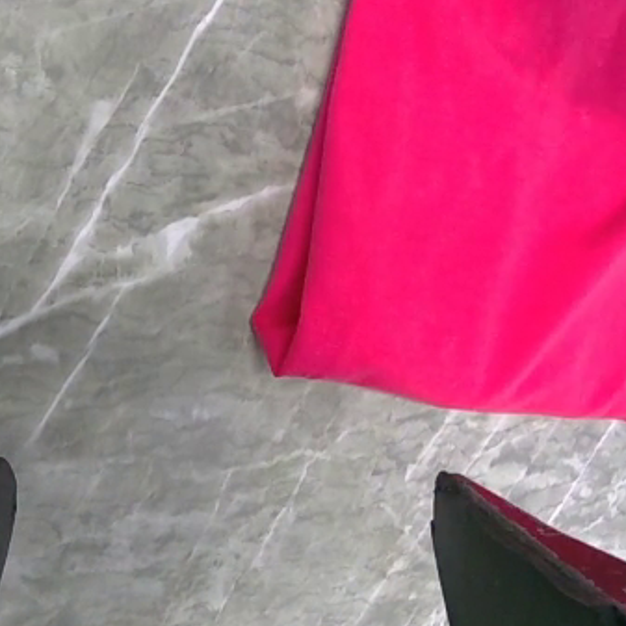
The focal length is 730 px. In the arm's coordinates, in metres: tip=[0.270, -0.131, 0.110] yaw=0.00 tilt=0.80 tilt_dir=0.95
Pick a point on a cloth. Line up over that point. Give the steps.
Cloth: pixel (539, 110)
Where the gripper would land: (72, 383)
Error right in the image ≈ 0.183 m
Error up in the image ≈ 0.093 m
Image right, in the arm's axes = (cos(yaw), sin(yaw)) = (cos(0.00), sin(0.00)) = (1.000, 0.000)
Image up, in the arm's axes = (-sin(yaw), cos(yaw)) = (0.000, 1.000)
Move = error right × image right + error up × image up = 0.183 × (1.000, 0.000) + 0.093 × (0.000, 1.000) = (0.183, 0.093) m
Goal = tip + move = (0.270, -0.131) + (0.183, 0.093) = (0.453, -0.038) m
Distance to move = √(0.183² + 0.093²) = 0.205 m
Lined up already (within 0.02 m)? 0.205 ≥ 0.02, so no
